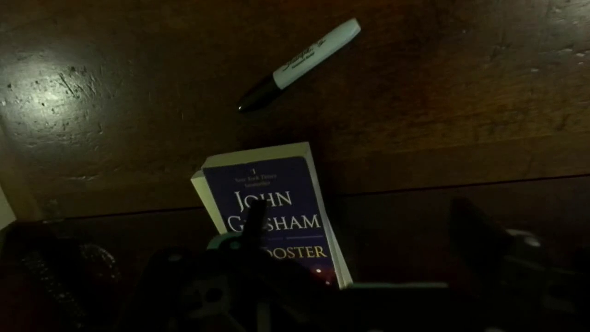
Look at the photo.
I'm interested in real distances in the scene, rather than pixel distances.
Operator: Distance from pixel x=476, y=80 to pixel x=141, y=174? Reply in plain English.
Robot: About 0.383 metres apart.
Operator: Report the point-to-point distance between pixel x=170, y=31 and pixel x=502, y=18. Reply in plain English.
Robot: Roughly 0.293 metres.
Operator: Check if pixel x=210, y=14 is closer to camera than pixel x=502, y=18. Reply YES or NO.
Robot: NO
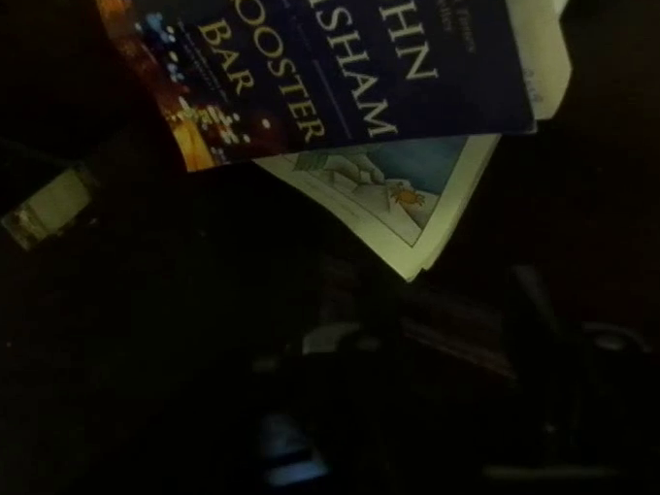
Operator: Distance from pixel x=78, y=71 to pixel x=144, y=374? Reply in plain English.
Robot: About 0.217 metres apart.
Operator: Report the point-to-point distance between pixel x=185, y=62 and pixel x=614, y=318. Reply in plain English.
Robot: Roughly 0.242 metres.
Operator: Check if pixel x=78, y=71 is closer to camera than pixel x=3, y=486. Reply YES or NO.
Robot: NO
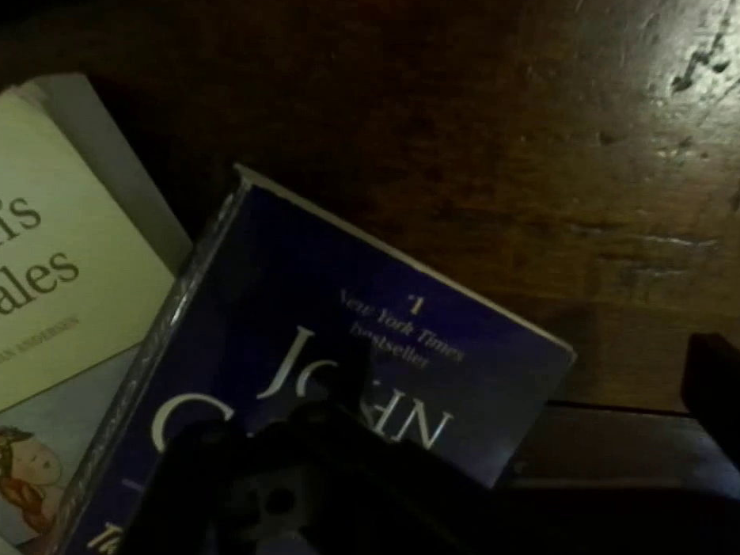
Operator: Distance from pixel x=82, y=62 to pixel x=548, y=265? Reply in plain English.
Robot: About 0.158 metres apart.
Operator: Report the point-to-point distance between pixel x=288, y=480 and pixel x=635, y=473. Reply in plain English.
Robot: Roughly 0.160 metres.
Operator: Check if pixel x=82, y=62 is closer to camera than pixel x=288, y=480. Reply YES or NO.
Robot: NO
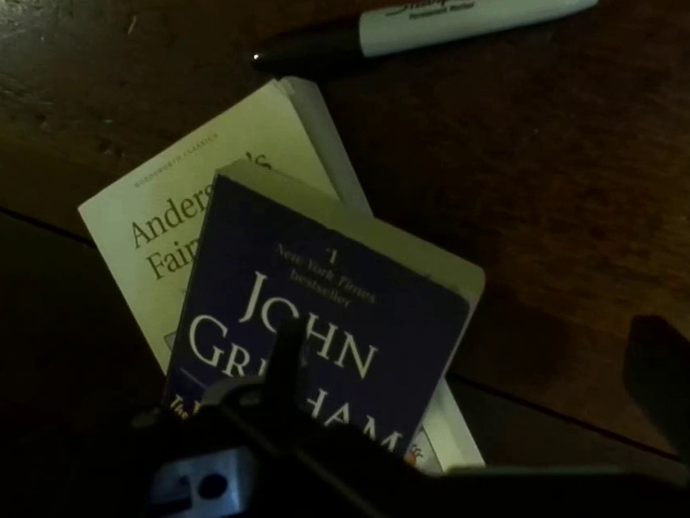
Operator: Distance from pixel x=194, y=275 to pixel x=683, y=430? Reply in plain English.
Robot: About 0.174 metres apart.
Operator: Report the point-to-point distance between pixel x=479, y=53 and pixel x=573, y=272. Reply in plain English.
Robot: Roughly 0.094 metres.
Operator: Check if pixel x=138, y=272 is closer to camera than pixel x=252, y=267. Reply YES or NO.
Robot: NO
